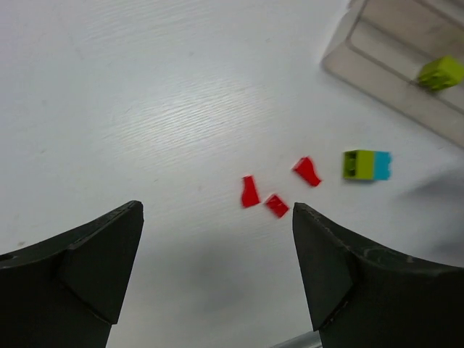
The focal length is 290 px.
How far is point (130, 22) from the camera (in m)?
0.31
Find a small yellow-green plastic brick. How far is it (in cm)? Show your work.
Location: (444, 72)
Edges: (435, 60), (446, 87)
Span in the image = √((446 - 435)² + (87 - 60)²) = 29 px
Physical span ≈ 3.4 cm
Distance = focal length · physical span / span in the image = 290 · 3.4 / 29 = 34.0 cm
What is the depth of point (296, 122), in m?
0.33
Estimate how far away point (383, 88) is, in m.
0.34
